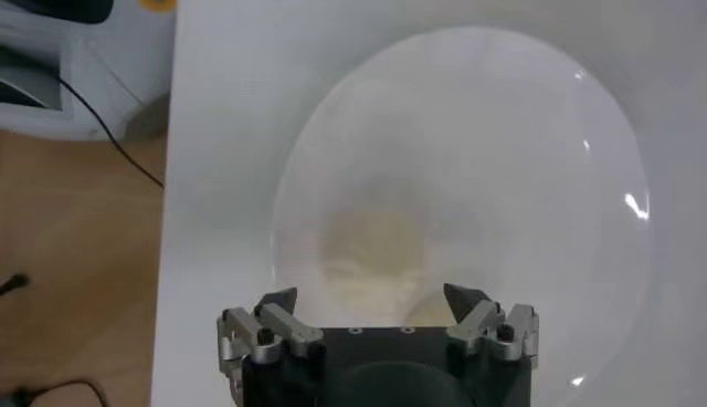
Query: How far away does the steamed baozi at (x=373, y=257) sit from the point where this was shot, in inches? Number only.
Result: 11.3
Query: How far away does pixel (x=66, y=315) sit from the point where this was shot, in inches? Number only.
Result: 37.1
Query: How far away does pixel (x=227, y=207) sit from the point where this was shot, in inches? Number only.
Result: 10.6
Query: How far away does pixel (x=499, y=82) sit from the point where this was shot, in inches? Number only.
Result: 11.0
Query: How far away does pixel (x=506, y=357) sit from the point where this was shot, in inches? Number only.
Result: 5.7
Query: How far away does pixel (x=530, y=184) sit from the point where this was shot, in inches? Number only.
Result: 11.9
